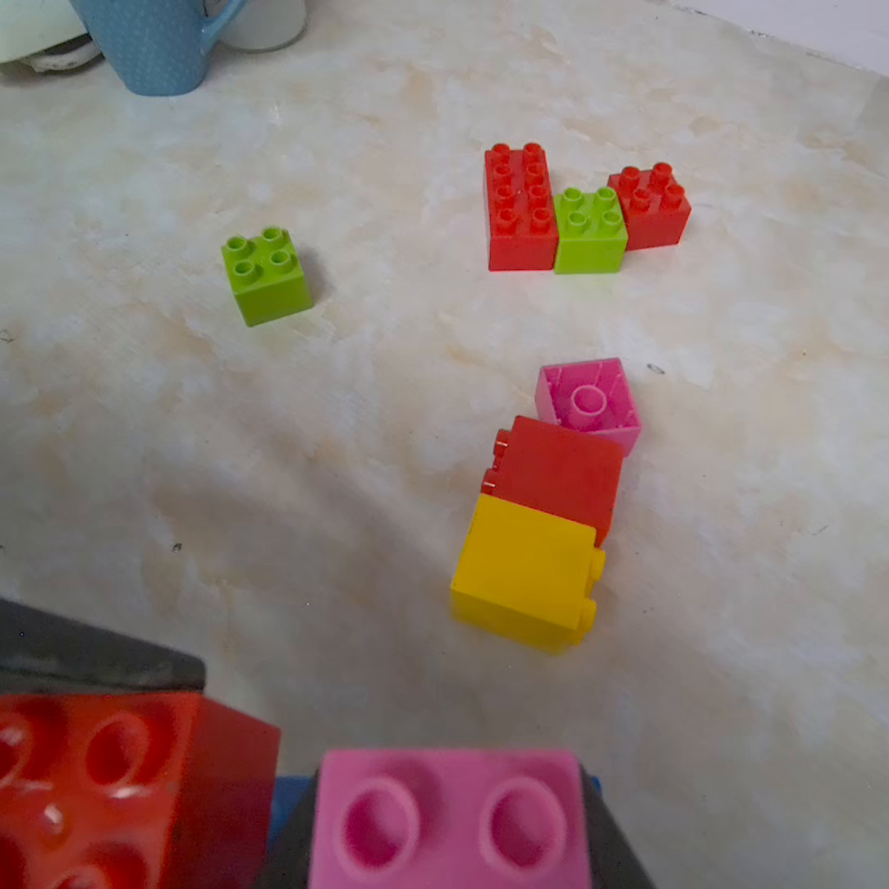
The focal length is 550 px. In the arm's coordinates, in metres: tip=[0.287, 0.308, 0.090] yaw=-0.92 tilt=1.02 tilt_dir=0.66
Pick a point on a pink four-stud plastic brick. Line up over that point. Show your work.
Pink four-stud plastic brick: pixel (451, 886)
Going straight down, the gripper lands at: (454, 788)
Offset right in the image ≈ 0.000 m
Offset up in the image ≈ -0.011 m
Image right, in the arm's axes = (cos(yaw), sin(yaw)) = (cos(-0.92), sin(-0.92)) = (0.606, -0.796)
Image up, in the arm's axes = (-sin(yaw), cos(yaw)) = (0.796, 0.606)
Move = offset right * image right + offset up * image up = 0.000 * (0.606, -0.796) + (-0.011) * (0.796, 0.606) = (-0.009, -0.007) m
New position = tip + move = (0.287, 0.308) + (-0.009, -0.007) = (0.278, 0.301) m
Distance to move = sqrt((-0.009)^2 + (-0.007)^2) = 0.011 m
Lined up before the move (within 0.02 m)? 0.011 < 0.02, so yes
